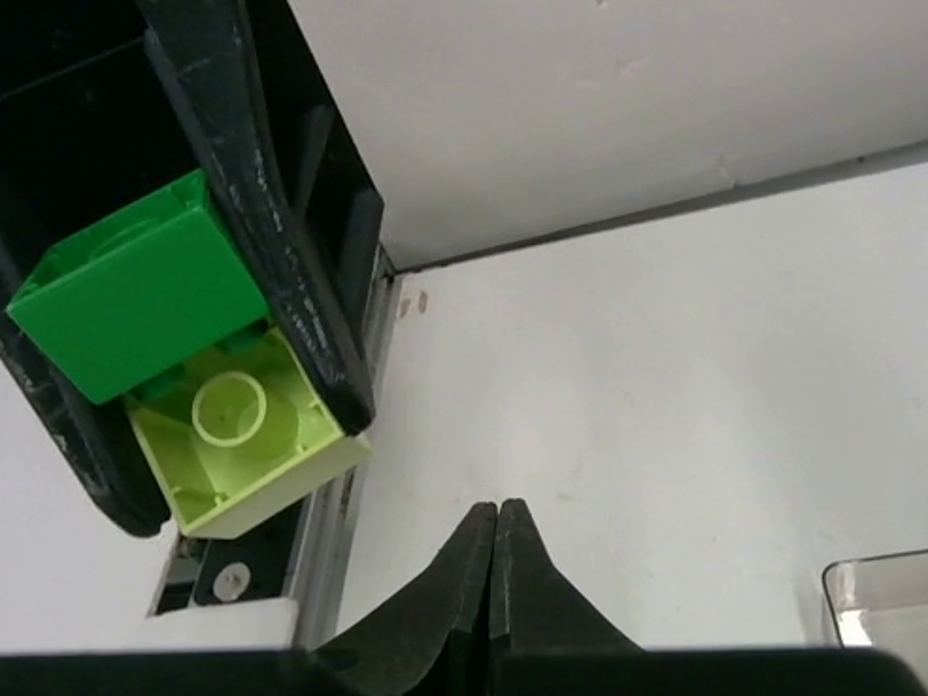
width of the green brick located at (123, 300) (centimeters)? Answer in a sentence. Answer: The real-world width of the green brick located at (123, 300) is close to 3.3 cm.
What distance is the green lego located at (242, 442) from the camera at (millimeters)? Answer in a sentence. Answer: From where the picture was taken, the green lego located at (242, 442) is about 126 mm away.
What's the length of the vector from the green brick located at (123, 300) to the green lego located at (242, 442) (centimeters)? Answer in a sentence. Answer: From the green brick located at (123, 300) to the green lego located at (242, 442) it is 2.9 cm.
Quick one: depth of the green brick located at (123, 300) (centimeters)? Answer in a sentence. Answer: The camera is separated from the green brick located at (123, 300) by 11.2 cm.
